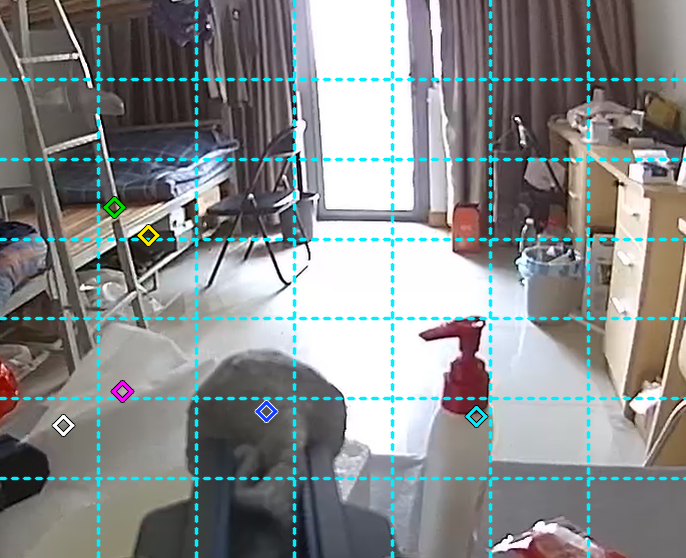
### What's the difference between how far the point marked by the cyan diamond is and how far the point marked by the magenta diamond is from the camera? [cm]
12.3 cm, approximately.

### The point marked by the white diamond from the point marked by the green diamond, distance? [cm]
Just about 204.9 cm.

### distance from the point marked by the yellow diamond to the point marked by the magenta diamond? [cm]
roughly 303.0 cm

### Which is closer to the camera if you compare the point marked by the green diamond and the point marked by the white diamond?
Should be the point marked by the white diamond.

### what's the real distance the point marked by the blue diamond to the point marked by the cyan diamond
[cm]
I'd say 23.7 cm.

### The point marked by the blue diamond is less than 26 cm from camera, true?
yes

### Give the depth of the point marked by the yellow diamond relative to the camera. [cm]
Approximately 308.3 cm.

